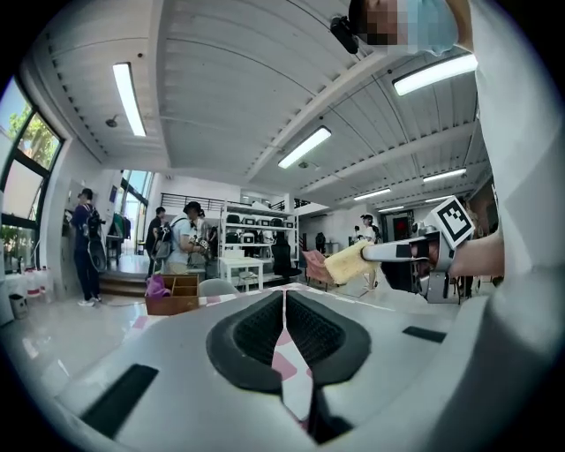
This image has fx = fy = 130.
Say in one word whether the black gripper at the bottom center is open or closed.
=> Closed
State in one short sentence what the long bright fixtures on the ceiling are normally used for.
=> They are normally used to light the room.
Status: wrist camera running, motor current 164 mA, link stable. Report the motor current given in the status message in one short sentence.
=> The motor current is 164 mA.
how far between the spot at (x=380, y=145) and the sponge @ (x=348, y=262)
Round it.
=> about 3.1m
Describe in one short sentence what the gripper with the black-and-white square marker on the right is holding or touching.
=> It is holding a pale yellow, sponge-like block.
